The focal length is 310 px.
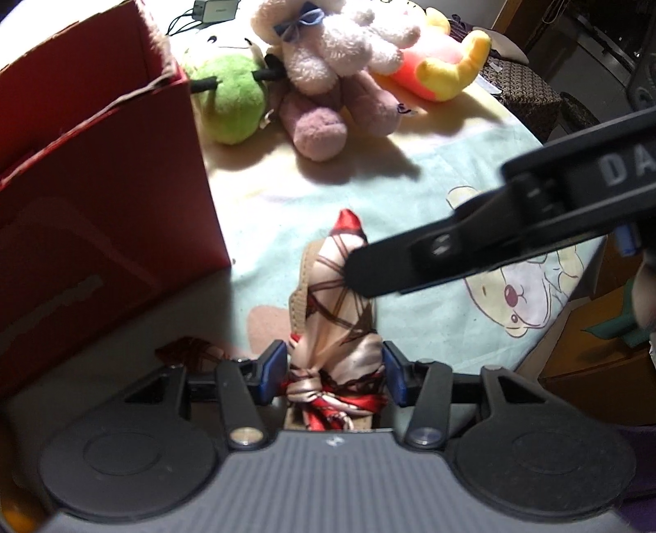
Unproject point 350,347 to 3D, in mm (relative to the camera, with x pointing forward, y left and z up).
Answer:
(121, -5, -30)

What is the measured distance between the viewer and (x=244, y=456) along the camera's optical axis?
54 mm

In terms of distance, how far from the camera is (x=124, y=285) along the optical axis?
0.125 metres

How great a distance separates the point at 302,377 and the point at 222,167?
0.170 m

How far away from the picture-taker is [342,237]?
0.126 meters

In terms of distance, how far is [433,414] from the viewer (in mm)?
68

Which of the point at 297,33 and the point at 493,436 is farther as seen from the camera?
the point at 297,33

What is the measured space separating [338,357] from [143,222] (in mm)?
97

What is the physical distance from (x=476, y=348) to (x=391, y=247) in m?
0.136

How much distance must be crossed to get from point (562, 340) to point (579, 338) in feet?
0.364

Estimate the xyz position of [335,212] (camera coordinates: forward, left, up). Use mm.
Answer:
(211, 2, 42)

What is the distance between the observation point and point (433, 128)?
277mm

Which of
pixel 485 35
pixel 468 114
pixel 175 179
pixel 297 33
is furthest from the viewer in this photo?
pixel 468 114

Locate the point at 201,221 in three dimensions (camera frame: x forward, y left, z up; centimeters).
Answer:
(13.0, 6.3, 2.4)

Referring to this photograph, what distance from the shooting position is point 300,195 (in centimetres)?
21.2

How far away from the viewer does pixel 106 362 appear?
13.8cm

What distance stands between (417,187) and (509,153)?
0.510 feet

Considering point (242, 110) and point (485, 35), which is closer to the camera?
point (242, 110)

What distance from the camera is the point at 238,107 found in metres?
0.187

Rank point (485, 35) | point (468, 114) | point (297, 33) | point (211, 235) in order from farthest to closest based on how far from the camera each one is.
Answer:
1. point (468, 114)
2. point (485, 35)
3. point (297, 33)
4. point (211, 235)

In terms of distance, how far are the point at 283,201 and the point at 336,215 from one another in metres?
0.039

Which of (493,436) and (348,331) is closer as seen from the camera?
(493,436)

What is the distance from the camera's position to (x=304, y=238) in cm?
19.8
